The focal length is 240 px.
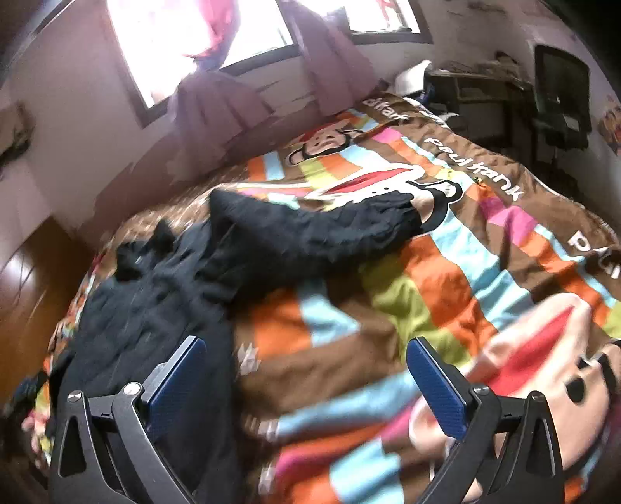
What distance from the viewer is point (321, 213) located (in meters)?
0.457

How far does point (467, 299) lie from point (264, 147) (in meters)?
1.151

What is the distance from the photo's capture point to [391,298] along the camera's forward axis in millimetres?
362

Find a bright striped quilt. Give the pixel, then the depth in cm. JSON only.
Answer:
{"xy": [408, 294], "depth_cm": 35.4}

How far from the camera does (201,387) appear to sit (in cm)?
24.6

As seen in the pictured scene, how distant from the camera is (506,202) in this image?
1.303ft

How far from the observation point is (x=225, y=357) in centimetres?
26.9

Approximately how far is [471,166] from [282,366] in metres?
0.690

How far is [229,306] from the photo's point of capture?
0.331 metres

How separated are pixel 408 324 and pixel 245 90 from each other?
3.898 feet

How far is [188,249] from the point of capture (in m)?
0.446

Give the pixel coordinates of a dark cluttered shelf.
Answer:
(477, 92)

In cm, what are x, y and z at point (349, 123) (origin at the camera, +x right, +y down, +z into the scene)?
(19.4, -67.0, 93.8)

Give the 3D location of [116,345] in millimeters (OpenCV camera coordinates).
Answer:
(-413, 163, 375)

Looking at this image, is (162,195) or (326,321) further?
(162,195)

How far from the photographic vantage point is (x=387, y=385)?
23.6 centimetres

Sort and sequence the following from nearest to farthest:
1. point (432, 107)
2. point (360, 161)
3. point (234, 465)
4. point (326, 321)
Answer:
point (234, 465), point (326, 321), point (360, 161), point (432, 107)

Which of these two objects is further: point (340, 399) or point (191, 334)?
point (191, 334)

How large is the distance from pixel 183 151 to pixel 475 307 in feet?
4.248
